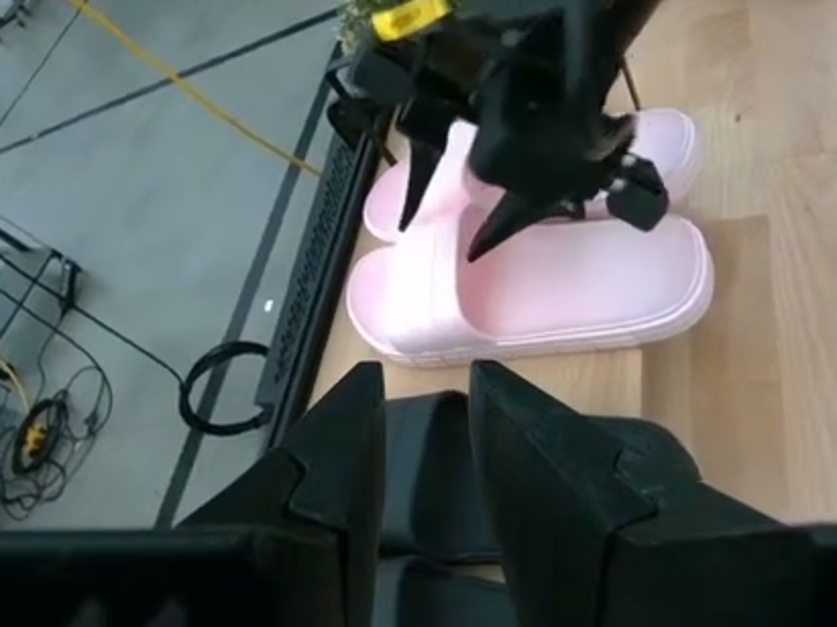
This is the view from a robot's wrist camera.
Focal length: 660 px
The matte black slide at column 428, row 597 vs the pink slide at column 587, row 288, closer to tool tip? Use a full sentence. Between the matte black slide at column 428, row 597 and the pink slide at column 587, row 288, the closer to the fingers is the matte black slide.
